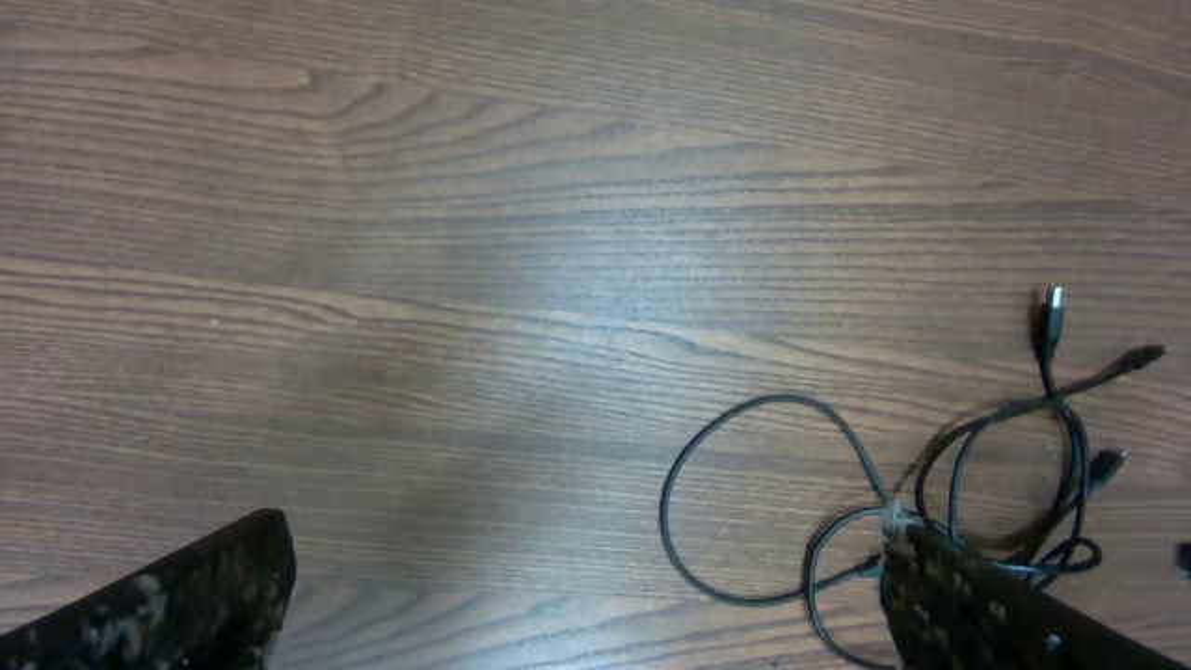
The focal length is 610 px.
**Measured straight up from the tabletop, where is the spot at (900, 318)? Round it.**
Its height is 0 centimetres.

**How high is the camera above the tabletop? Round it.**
It's 35 centimetres up.

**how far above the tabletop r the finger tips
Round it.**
I'd estimate 26 centimetres.

